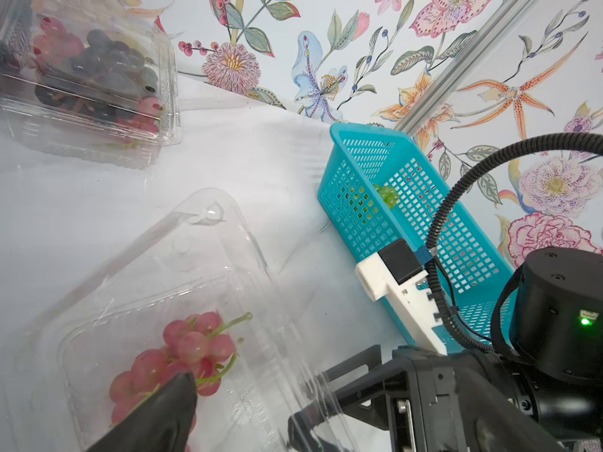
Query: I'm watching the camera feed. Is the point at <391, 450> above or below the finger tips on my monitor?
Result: The point at <391, 450> appears below the finger tips in the image.
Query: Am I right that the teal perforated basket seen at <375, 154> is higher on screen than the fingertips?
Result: Yes.
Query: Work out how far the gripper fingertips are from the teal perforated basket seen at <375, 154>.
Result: I estimate 44.7 cm.
